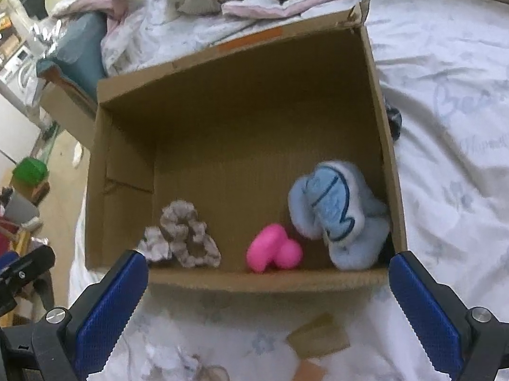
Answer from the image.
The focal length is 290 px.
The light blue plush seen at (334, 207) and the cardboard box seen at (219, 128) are 18.9 cm apart.
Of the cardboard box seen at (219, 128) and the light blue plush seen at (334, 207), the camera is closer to the light blue plush.
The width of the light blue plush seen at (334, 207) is 8.6 cm.
